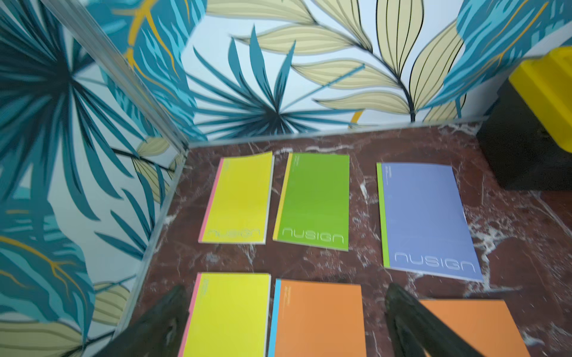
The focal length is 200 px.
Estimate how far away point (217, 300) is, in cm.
36.7
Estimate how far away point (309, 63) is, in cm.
42.7
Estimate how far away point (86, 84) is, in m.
0.388
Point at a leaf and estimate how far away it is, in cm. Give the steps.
Location: (400, 15)
Edge pixels: (377, 38), (416, 38)
Span in pixels = 416 - 377 = 39 px
Real span ≈ 7.3 cm
Depth = focal length × real span / span in pixels = 200 × 7.3 / 39 = 37.4 cm
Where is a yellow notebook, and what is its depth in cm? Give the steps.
Location: (235, 221)
Edge pixels: (231, 243), (241, 157)
Span in pixels = √((241 - 231)² + (243 - 157)²) = 87 px
Real span ≈ 21.0 cm
Depth = focal length × real span / span in pixels = 200 × 21.0 / 87 = 48.3 cm
